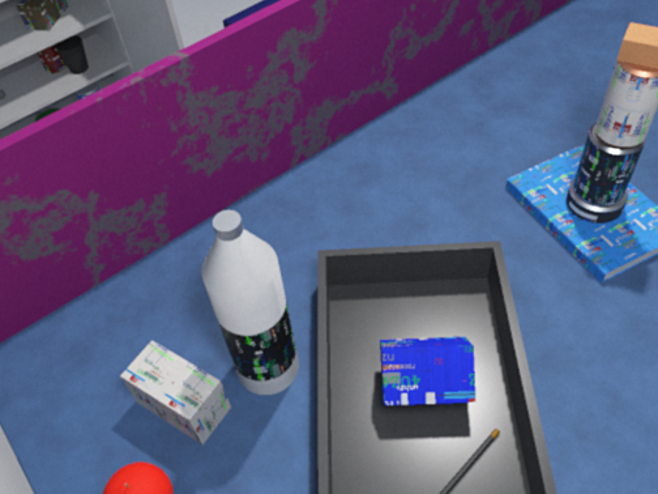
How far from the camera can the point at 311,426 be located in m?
0.872

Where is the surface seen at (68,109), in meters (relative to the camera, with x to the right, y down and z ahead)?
(-0.337, -0.178, 0.850)

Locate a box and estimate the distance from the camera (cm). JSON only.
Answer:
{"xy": [427, 370], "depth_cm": 82.6}

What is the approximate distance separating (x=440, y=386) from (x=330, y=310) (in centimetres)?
22.2

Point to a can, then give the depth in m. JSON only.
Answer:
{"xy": [605, 170], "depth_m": 0.949}

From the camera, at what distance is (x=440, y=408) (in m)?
0.874

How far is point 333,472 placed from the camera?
828mm

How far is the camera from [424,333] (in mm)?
947

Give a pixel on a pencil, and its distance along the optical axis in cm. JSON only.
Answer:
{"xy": [466, 467], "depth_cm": 81.5}

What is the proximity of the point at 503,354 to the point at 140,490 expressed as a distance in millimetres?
501

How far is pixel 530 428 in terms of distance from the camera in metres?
0.780

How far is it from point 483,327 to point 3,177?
0.675m

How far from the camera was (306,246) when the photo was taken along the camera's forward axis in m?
1.068

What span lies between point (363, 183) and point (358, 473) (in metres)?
0.508

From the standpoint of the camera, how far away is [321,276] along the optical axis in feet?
3.063

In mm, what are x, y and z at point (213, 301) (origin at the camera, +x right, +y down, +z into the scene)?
(-132, 62, 755)

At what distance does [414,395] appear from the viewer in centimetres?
82.8
